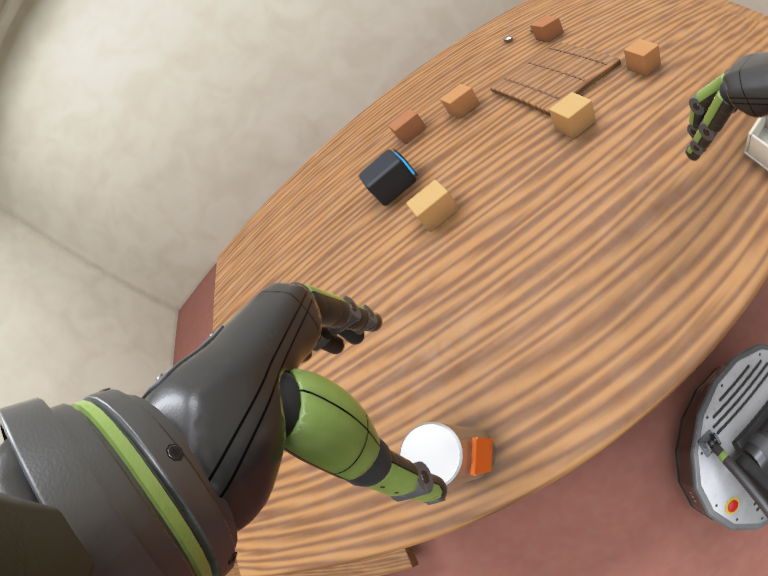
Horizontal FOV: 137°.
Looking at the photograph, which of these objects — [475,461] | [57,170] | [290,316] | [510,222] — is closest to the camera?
[290,316]

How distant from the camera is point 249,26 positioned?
75.34 inches

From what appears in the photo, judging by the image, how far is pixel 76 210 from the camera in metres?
2.240

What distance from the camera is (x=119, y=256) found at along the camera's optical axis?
2.821 meters

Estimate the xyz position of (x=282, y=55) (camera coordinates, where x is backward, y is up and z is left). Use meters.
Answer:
(-2.209, 2.037, 0.889)

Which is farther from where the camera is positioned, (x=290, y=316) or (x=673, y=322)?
(x=673, y=322)

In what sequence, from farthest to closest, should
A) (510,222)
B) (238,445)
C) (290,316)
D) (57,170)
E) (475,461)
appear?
1. (57,170)
2. (510,222)
3. (475,461)
4. (290,316)
5. (238,445)

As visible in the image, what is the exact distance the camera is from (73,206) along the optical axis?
219.5cm

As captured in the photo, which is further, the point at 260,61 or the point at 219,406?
the point at 260,61

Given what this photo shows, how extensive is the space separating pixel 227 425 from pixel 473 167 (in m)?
0.595

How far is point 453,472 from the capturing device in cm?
24.5

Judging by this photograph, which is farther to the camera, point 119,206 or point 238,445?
point 119,206

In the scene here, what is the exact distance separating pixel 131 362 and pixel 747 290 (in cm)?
399.1

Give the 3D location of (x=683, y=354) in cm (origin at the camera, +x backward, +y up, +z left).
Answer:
(-24.5, -7.5, -33.8)

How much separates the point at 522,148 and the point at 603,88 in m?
0.244

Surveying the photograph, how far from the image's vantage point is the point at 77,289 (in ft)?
7.803

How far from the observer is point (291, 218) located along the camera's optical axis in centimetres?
89.0

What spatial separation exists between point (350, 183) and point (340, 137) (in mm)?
293

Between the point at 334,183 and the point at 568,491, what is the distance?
3.990 feet

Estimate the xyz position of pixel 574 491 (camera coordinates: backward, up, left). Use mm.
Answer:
(-783, -673, -630)

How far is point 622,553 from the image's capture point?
0.569 meters

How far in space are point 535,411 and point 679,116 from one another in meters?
0.554

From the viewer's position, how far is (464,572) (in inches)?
32.57
